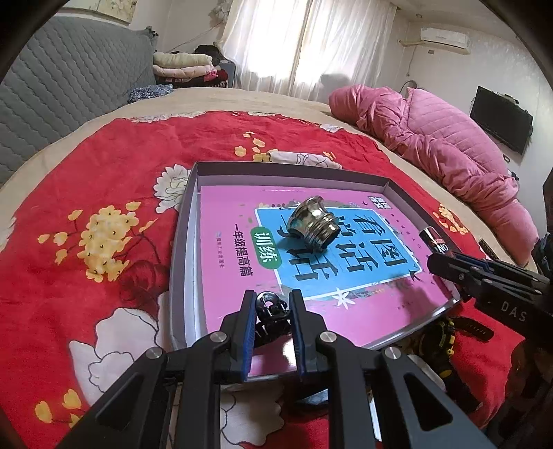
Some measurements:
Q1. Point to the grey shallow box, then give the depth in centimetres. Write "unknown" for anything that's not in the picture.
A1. (180, 242), 13.7 centimeters

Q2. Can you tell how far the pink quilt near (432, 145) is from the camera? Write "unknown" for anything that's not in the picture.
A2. ~56.7 centimeters

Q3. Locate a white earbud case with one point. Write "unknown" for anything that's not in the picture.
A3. unknown

